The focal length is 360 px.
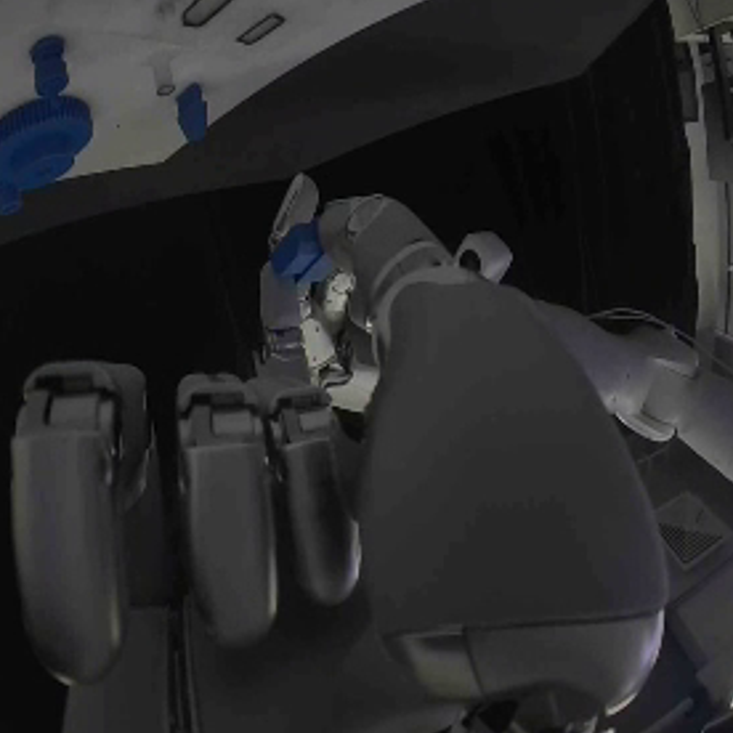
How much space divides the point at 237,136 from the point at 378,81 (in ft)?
0.50

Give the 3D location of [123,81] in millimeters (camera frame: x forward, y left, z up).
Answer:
(135, 127, 117)

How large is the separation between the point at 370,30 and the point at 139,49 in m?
0.15

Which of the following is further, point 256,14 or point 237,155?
point 237,155

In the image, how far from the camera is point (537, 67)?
36.9 centimetres

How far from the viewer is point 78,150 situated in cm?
13.9

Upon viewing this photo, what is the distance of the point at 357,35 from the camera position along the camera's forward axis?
0.20m

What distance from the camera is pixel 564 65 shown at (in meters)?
0.37

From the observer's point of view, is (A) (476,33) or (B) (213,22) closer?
(B) (213,22)

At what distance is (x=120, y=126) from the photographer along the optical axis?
17.8 centimetres

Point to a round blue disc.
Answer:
[27, 147]

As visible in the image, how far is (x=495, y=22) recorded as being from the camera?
220mm

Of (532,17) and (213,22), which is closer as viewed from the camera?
(213,22)

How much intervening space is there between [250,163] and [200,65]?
1.085 feet

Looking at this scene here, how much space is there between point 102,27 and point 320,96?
0.819ft

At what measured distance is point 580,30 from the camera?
0.25 m

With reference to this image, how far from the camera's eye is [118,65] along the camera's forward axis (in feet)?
0.39

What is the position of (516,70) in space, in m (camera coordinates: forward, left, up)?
(0.373, -0.195, 0.304)
